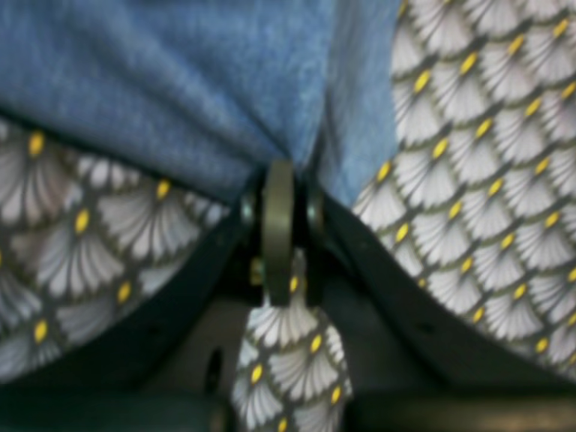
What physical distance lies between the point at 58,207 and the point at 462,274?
16.9cm

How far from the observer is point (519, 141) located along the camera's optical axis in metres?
0.153

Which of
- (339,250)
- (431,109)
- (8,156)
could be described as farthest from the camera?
(431,109)

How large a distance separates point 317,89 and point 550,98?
12.3 cm

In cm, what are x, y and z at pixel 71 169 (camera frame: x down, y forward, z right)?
(-1.5, 10.8, -7.1)

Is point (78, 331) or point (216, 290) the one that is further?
point (78, 331)

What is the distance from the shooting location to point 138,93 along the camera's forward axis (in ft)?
0.336

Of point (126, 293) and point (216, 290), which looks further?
point (126, 293)

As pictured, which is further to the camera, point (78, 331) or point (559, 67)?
point (559, 67)

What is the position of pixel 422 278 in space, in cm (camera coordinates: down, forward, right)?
(2.9, 15.1, 6.2)

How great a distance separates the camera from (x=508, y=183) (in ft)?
0.509

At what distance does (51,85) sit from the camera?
9.6cm

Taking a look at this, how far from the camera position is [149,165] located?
109 millimetres

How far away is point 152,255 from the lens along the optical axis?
0.118m

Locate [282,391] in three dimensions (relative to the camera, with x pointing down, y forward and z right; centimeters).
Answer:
(7.5, 14.1, -0.2)

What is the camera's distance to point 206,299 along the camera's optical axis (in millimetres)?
64

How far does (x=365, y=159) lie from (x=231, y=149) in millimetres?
53

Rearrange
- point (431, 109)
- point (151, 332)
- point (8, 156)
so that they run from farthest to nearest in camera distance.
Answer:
point (431, 109) > point (8, 156) > point (151, 332)

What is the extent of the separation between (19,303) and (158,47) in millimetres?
95

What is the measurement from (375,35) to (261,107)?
5.4cm

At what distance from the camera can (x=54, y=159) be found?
0.106 m

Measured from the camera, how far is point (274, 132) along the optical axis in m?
0.112

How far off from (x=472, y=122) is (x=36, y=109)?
16.4cm
